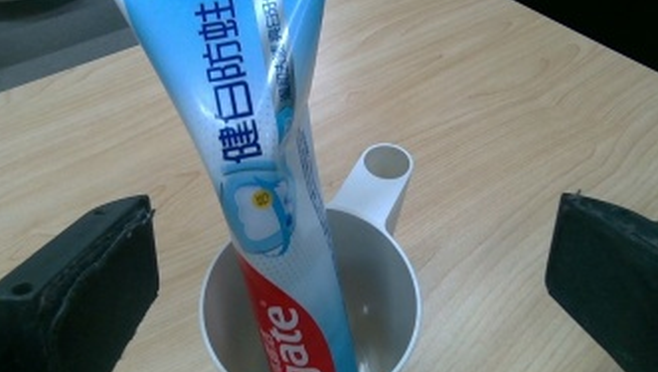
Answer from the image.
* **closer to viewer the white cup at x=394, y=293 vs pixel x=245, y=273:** pixel x=245, y=273
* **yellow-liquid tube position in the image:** not in frame
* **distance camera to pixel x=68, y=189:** 11.7 in
